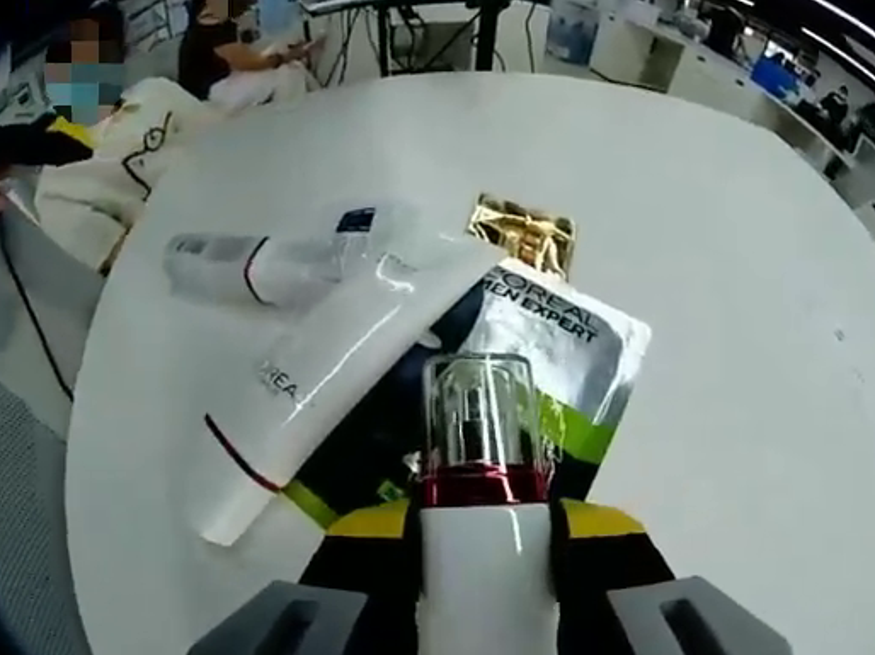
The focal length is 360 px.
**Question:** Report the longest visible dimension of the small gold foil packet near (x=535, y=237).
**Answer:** 6.5 centimetres.

